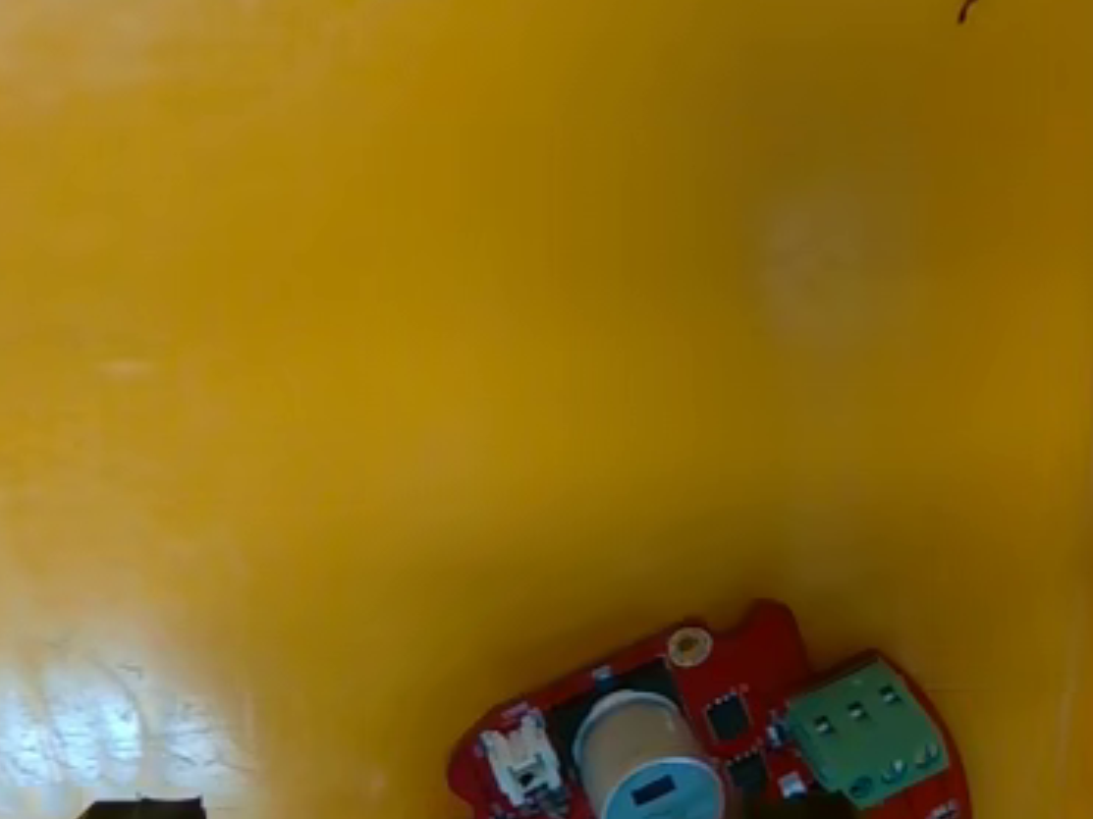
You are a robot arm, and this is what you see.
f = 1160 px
The green terminal block @ (867,737): how wide?
Answer: 1.6 centimeters
